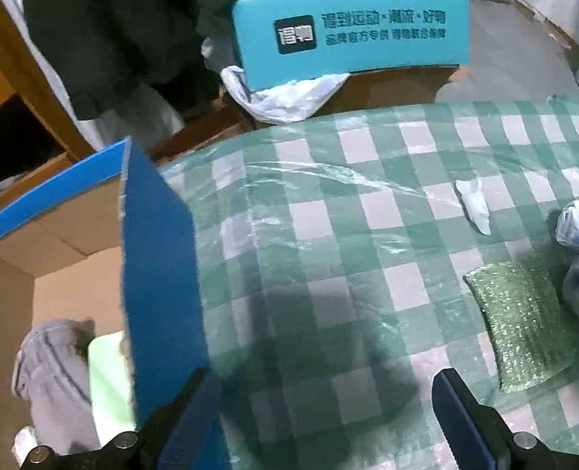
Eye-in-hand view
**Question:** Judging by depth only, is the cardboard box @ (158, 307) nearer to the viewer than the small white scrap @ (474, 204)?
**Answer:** yes

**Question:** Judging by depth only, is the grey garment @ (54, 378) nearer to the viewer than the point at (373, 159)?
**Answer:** yes

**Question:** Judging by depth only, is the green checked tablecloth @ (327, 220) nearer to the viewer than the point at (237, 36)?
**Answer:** yes

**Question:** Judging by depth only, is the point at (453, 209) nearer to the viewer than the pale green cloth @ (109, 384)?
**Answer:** no

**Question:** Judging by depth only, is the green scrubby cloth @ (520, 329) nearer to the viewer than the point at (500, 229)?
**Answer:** yes

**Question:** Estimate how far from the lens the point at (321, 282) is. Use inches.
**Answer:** 9.7

